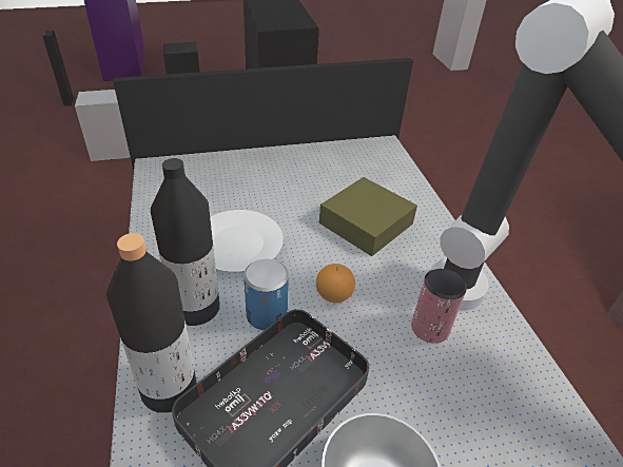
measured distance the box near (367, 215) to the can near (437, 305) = 0.287 metres.
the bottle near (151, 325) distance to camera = 0.585 metres.
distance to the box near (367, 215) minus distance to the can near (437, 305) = 0.230 metres.
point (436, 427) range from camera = 0.735 metres.
